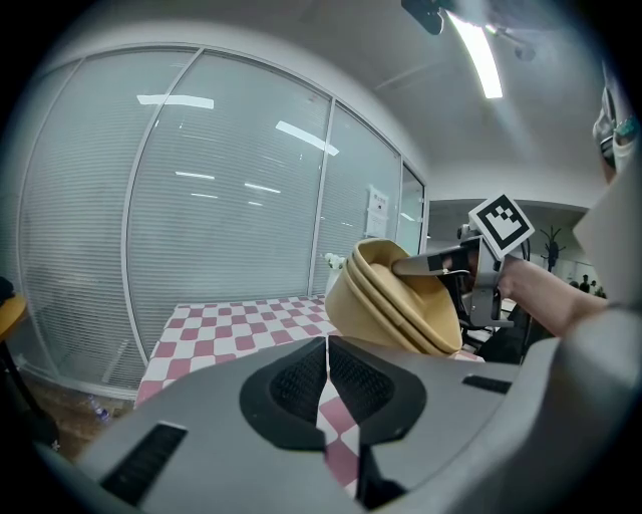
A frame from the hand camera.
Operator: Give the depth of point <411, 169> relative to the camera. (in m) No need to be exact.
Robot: Close to 1.73 m.
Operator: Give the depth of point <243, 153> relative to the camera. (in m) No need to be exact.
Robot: Close to 0.68 m.
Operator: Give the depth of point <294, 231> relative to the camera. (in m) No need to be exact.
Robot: Close to 0.93 m.
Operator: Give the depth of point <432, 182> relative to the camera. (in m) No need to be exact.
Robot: Close to 2.14 m.
